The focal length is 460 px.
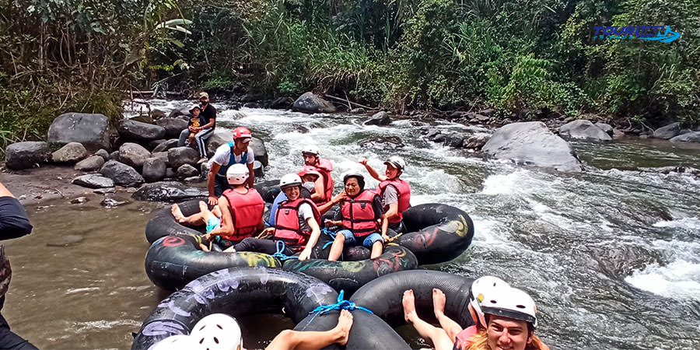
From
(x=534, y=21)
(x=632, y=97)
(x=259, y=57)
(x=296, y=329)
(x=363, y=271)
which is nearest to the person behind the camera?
(x=296, y=329)

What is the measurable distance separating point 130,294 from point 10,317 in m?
0.85

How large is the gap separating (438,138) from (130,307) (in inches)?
361

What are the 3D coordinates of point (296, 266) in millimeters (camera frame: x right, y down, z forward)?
(-438, 752, 3816)

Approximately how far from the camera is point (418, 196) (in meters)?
7.41

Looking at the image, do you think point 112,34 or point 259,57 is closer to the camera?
point 112,34

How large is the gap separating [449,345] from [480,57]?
14419 millimetres

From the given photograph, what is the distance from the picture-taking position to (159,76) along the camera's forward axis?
21.8 meters

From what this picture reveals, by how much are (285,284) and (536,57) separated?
48.6 feet

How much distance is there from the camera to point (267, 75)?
18.8 m

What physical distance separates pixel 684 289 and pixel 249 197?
422cm

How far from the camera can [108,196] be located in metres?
6.73

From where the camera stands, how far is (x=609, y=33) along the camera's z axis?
13930mm

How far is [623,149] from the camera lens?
36.1 feet

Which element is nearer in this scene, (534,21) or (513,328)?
(513,328)

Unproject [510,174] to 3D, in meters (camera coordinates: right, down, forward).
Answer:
(3.01, -0.01, 8.70)

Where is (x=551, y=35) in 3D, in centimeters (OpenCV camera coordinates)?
(687, -477, 1584)

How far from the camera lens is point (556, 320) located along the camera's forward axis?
3898mm

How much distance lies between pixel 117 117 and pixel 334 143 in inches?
188

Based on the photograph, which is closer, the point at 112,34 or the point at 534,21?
the point at 112,34

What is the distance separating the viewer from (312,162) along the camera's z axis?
18.5 ft

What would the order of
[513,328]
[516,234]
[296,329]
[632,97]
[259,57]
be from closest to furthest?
[513,328]
[296,329]
[516,234]
[632,97]
[259,57]

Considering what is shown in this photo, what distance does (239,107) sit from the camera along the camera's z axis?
693 inches
